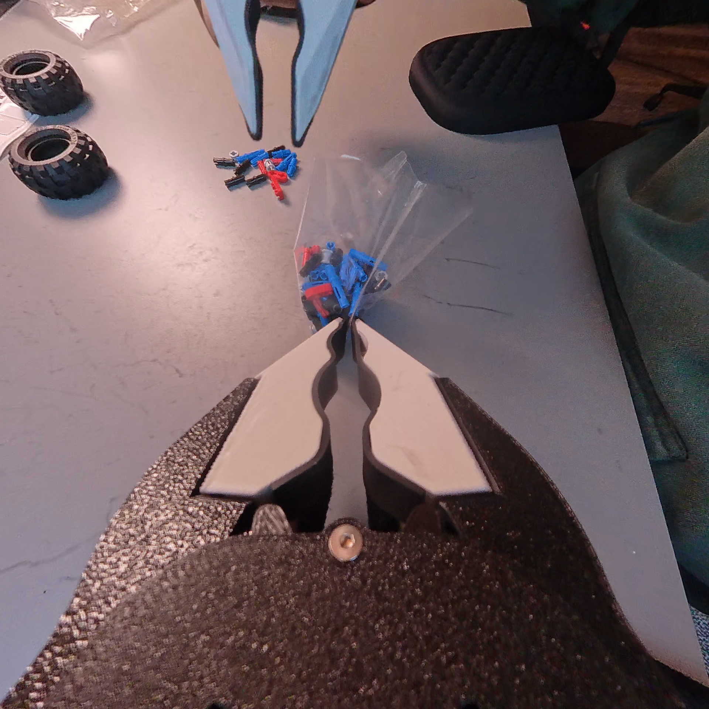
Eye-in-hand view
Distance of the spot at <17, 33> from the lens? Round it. The camera is 31 centimetres from the spot at <17, 33>.
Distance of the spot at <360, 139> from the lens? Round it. The camera is 26 centimetres from the spot at <360, 139>.
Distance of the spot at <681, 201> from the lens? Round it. The camera is 18 centimetres from the spot at <681, 201>.
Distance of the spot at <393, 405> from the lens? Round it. The camera is 9 centimetres from the spot at <393, 405>.
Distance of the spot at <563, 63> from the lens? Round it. The camera is 28 centimetres from the spot at <563, 63>.
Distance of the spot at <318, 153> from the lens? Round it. The camera is 25 centimetres from the spot at <318, 153>.
